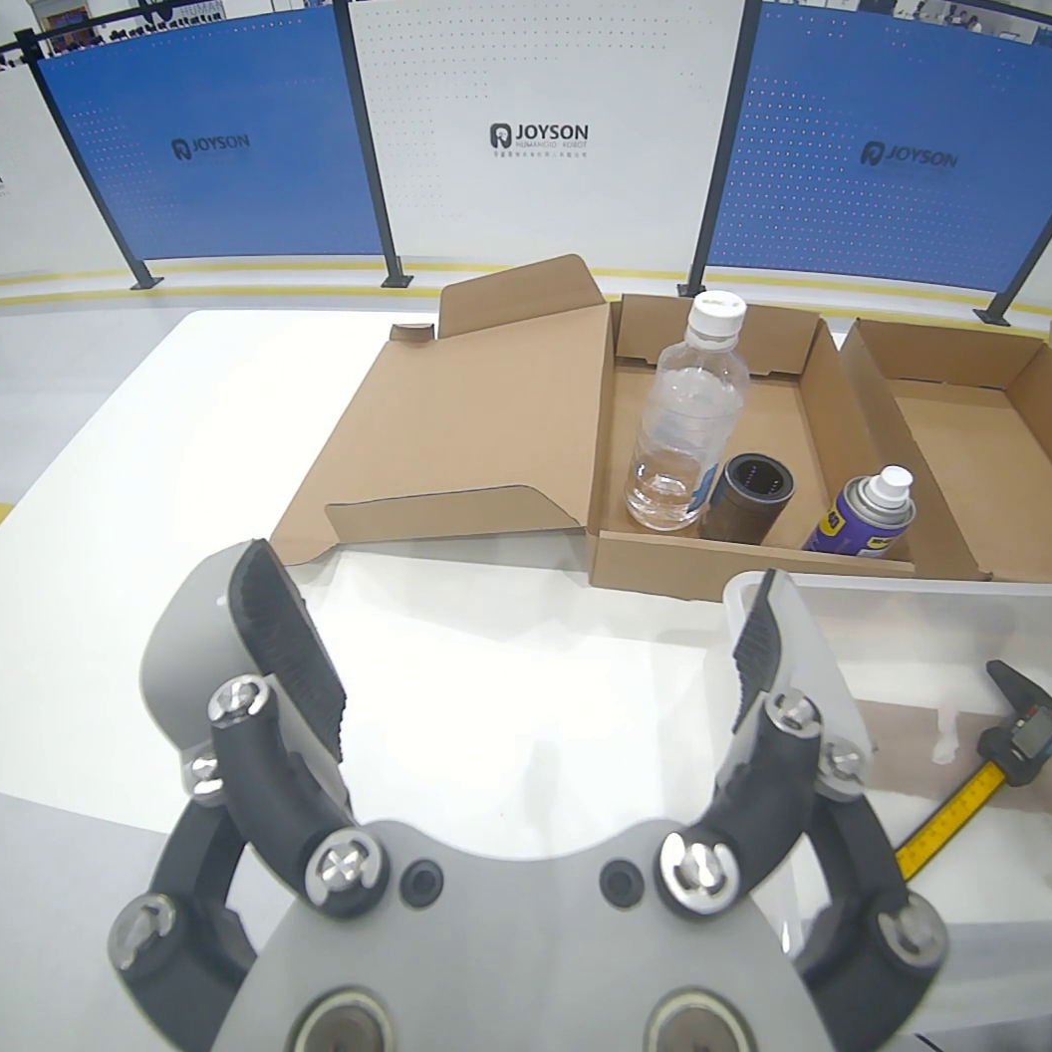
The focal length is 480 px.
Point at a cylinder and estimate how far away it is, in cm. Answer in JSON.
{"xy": [749, 481], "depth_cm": 36.0}
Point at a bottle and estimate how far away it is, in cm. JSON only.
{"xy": [686, 417], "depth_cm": 30.5}
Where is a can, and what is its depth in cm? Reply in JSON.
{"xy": [865, 518], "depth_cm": 28.8}
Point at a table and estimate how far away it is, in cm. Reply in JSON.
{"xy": [91, 481], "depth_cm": 45.8}
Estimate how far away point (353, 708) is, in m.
0.320
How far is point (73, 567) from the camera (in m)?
0.397
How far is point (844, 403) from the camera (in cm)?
41.3
